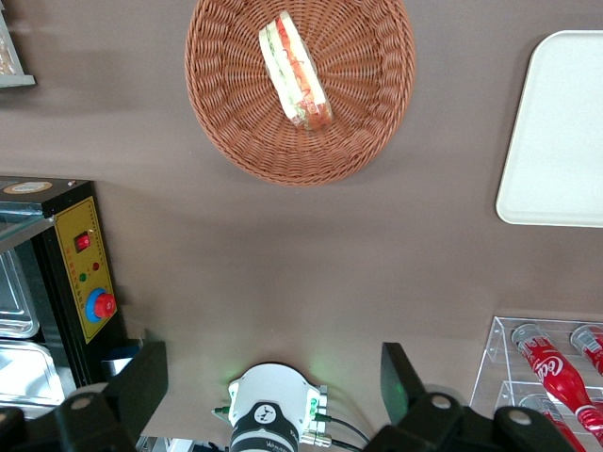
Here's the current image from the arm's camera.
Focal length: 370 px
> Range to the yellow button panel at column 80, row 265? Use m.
about 0.572 m
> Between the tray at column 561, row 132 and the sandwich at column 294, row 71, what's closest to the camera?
the sandwich
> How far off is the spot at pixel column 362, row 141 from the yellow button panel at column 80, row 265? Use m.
about 0.473 m
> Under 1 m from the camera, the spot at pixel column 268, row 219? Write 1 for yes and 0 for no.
1
